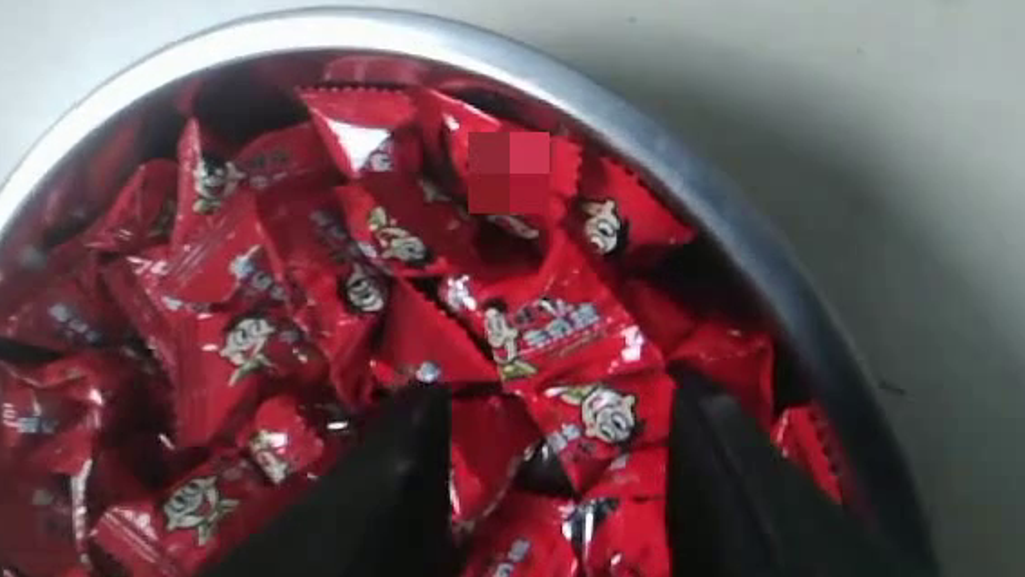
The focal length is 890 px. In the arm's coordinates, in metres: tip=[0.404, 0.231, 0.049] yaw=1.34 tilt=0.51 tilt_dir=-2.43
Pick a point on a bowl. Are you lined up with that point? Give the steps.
Bowl: pixel (505, 76)
Where the gripper would land: (650, 376)
Error right in the image ≈ -0.025 m
Error up in the image ≈ 0.052 m
Image right, in the arm's axes = (cos(yaw), sin(yaw)) = (cos(1.34), sin(1.34)) = (0.229, 0.973)
Image up, in the arm's axes = (-sin(yaw), cos(yaw)) = (-0.973, 0.229)
Move = error right · image right + error up · image up = -0.025 · (0.229, 0.973) + 0.052 · (-0.973, 0.229) = (-0.056, -0.012) m
Target = tip + move = (0.404, 0.231) + (-0.056, -0.012) = (0.348, 0.219) m
Distance to move = √((-0.056)² + (-0.012)²) = 0.057 m
Lined up (within 0.02 m)? 0.057 ≥ 0.02, so no
